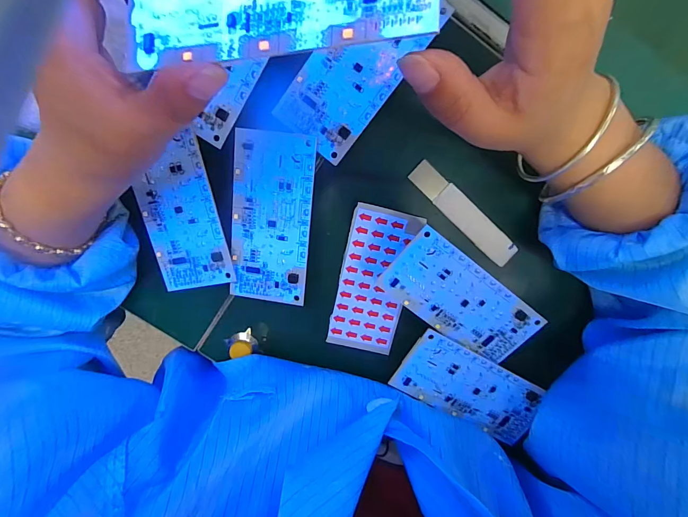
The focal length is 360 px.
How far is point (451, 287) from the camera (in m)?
0.253
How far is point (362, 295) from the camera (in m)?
0.269
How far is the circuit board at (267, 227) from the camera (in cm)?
24.6
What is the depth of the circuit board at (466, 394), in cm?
26.9
